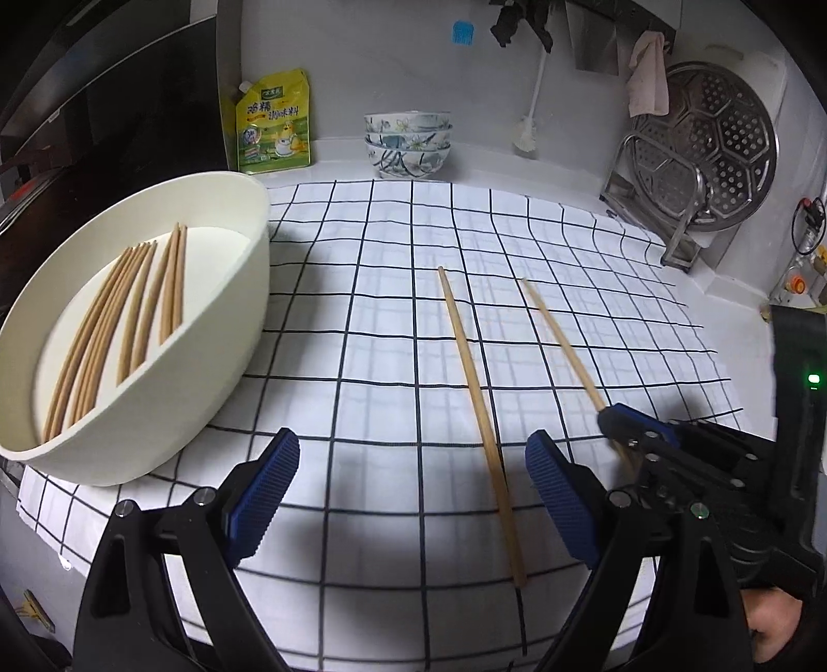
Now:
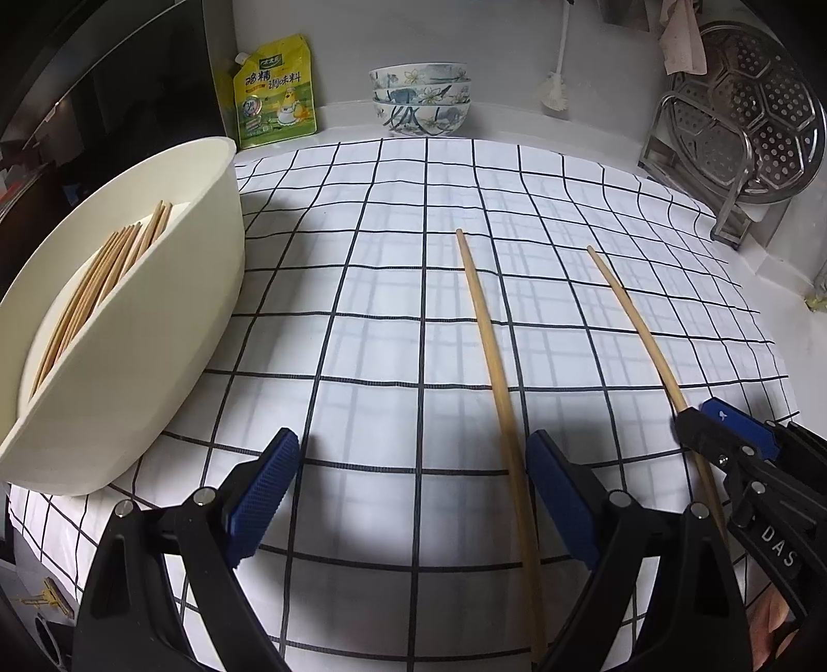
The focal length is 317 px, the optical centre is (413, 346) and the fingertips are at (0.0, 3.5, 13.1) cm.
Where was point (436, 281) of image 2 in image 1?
[423, 308]
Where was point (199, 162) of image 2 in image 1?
[220, 191]
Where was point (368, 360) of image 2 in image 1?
[376, 367]
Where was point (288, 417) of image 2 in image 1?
[319, 409]
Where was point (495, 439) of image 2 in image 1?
[472, 422]
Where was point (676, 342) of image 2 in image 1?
[616, 354]
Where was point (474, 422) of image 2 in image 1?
[456, 410]
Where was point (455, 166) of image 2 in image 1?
[435, 208]
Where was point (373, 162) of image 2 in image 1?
[366, 201]
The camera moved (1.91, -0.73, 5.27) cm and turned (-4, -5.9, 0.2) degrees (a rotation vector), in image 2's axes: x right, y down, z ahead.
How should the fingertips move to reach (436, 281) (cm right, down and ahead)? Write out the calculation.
Same point in image 1: (423, 308)
Lens distortion: small
Without the rotation = (423, 308) rotated by (4, 5.9, -0.2) degrees = (456, 285)
Disparity in x = 456 - 436 = 20 px
Pixels from centre = 456 - 413 = 43 px
Depth = (focal length * move right - pixels from centre * move ahead) / disparity = (317 * 1.91 - 43 * 5.27) / 20 = (605.47 - 226.61) / 20 = 378.86 / 20 = 18.9 cm
Right of the camera = (x - centre x) * depth / focal length = (436 - 413) * 18.9 / 317 = 1.4 cm
Down from the camera = (y - centre y) * depth / focal length = (281 - 346) * 18.9 / 317 = -3.9 cm
Offset = (right, down, depth) - fingertips = (1.4, -3.9, 18.9) - (0.0, 3.5, 13.1) = (1.4, -7.4, 5.8) cm
Between the fingers? no
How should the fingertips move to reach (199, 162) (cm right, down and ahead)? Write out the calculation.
Same point in image 1: (220, 191)
Lens distortion: too large to triangulate
Depth by eye ≈ 18.1 cm
Right of the camera ≈ -17.5 cm
Down from the camera ≈ -15.1 cm
Offset = (right, down, depth) - fingertips = (-17.5, -15.1, 18.1) - (0.0, 3.5, 13.1) = (-17.5, -18.6, 5.0) cm
Between the fingers? no
